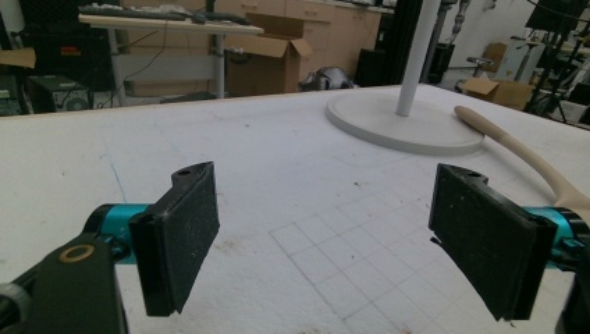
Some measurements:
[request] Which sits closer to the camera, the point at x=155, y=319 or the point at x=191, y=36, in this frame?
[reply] point at x=155, y=319
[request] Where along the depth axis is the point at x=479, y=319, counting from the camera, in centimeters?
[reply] 15.6
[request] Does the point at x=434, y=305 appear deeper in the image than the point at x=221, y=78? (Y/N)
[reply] N
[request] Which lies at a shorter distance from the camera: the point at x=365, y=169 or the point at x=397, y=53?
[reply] point at x=365, y=169
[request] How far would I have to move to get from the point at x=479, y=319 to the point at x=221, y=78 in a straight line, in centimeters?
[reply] 206.3
